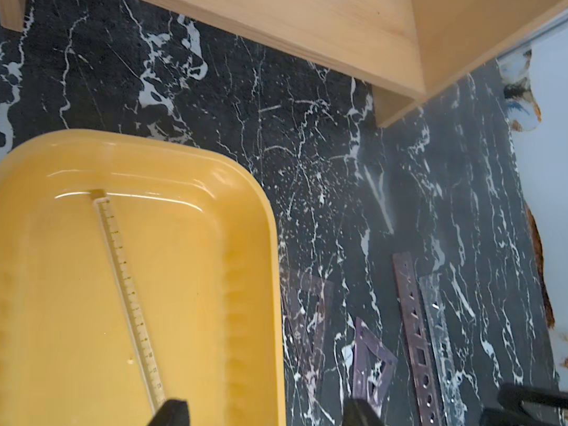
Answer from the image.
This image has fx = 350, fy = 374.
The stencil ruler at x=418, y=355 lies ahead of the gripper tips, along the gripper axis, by 0.219m.
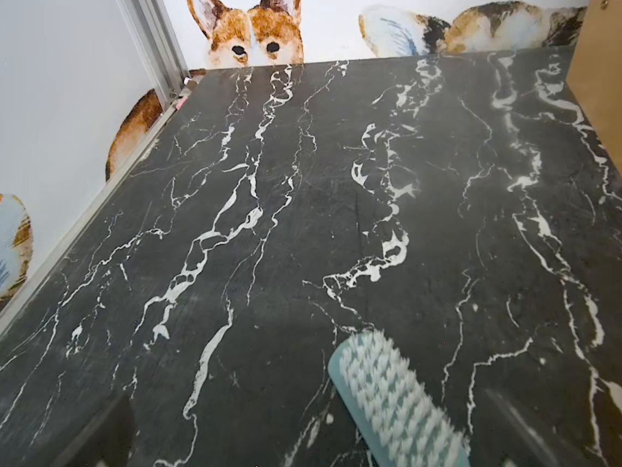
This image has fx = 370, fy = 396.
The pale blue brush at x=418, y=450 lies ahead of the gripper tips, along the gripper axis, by 0.028m.
